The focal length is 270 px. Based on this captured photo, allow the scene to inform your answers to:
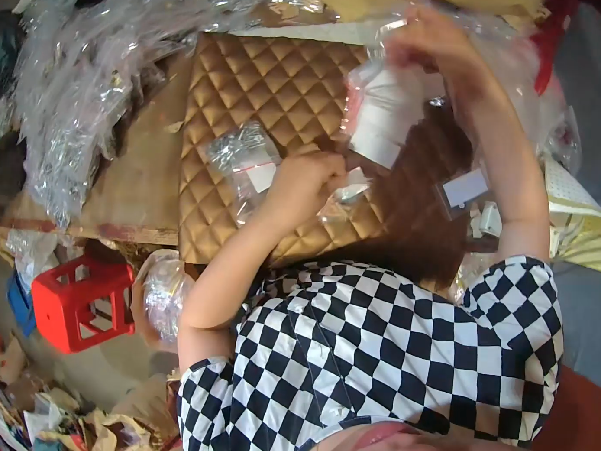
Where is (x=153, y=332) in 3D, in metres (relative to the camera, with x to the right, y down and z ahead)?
(-0.478, 0.341, 0.712)

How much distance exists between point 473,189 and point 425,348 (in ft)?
1.06

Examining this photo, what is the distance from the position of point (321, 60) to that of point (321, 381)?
18.72 inches

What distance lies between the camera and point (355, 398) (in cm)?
19.8

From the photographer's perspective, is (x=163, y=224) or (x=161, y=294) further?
(x=161, y=294)

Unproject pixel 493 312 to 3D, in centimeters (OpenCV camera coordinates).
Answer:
(18.9, 8.7, 20.2)

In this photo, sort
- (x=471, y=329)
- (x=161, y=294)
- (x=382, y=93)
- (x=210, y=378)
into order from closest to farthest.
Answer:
(x=471, y=329)
(x=210, y=378)
(x=382, y=93)
(x=161, y=294)

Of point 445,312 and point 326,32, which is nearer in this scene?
point 445,312

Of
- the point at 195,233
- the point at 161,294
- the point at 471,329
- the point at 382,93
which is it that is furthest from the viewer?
the point at 161,294

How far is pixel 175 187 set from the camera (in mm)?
428

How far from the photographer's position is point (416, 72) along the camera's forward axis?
38.4 cm

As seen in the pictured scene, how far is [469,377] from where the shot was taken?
0.16 meters

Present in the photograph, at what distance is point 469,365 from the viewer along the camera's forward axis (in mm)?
173

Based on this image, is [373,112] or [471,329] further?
[373,112]

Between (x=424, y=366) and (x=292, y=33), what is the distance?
0.54m

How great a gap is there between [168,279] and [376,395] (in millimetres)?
652

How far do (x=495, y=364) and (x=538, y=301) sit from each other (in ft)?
0.26

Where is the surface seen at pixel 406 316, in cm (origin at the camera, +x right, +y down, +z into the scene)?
(11.0, 9.7, 25.3)

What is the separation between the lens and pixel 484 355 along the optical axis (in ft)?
0.56

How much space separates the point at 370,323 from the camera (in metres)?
0.26

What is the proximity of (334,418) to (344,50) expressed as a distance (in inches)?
20.76

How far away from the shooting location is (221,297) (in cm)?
32.9

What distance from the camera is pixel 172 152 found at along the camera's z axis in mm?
428
